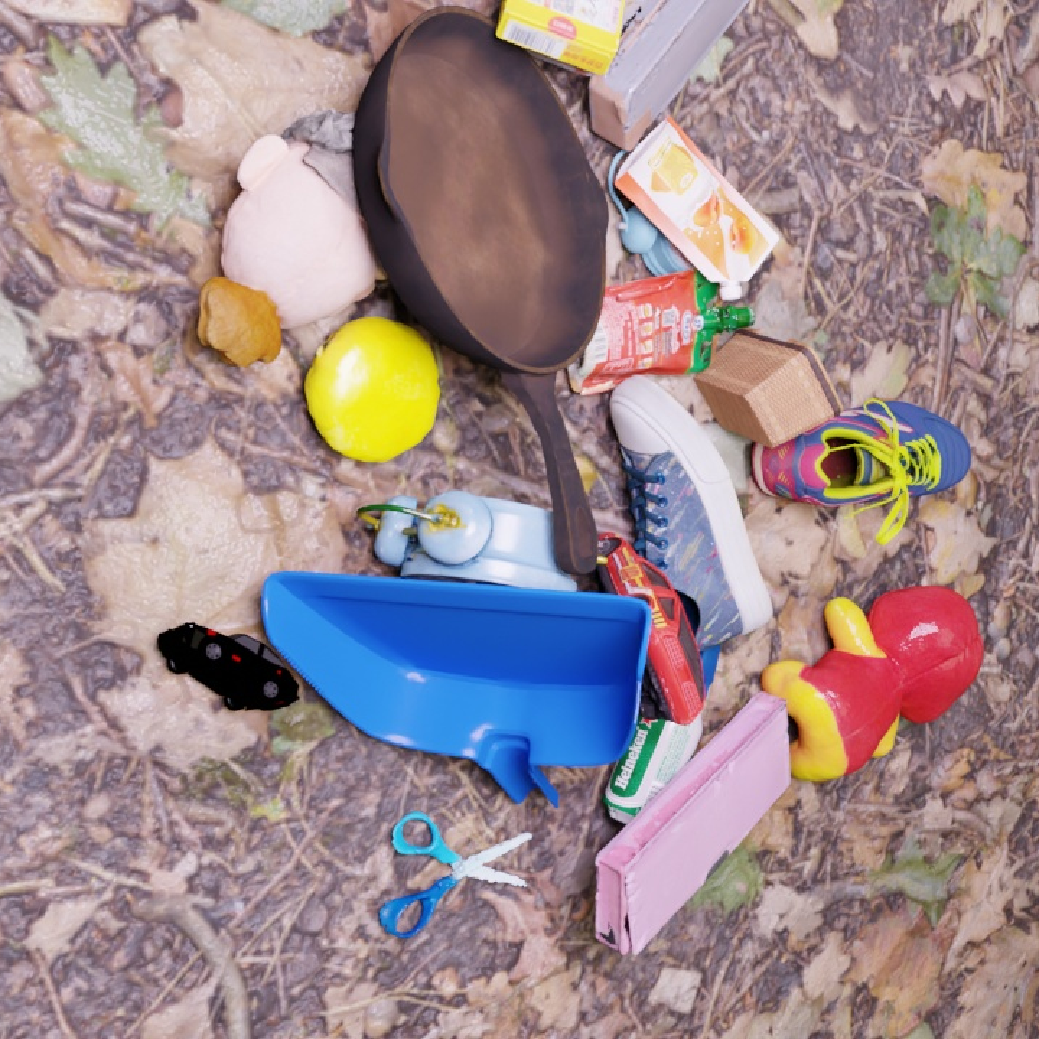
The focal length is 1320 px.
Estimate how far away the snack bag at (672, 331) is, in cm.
97.0
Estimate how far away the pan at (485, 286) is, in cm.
83.8
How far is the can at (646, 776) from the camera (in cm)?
102.1
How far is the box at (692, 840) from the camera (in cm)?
100.6
